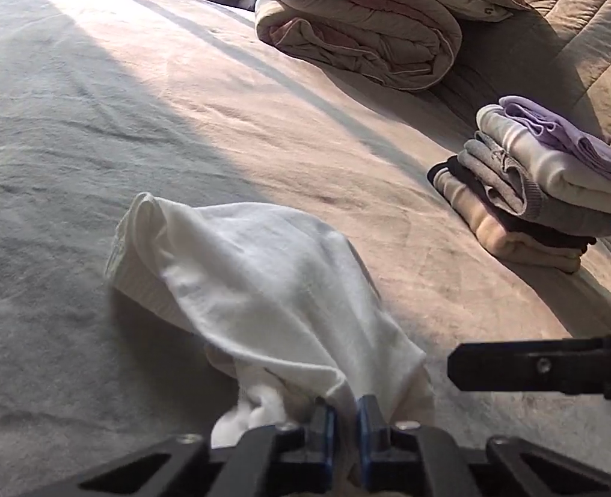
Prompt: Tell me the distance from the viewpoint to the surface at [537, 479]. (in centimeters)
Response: 6.7

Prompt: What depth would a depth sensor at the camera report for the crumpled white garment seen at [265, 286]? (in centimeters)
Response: 18.6

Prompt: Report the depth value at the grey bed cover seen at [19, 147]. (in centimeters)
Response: 31.4

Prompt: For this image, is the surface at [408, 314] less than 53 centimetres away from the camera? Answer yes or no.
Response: Yes.

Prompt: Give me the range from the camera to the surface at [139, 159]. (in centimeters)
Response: 36.9

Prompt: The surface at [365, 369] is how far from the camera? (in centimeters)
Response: 17.3

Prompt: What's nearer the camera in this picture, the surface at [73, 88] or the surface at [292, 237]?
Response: surface at [292, 237]

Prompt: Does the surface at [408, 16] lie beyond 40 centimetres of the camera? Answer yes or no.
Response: Yes.

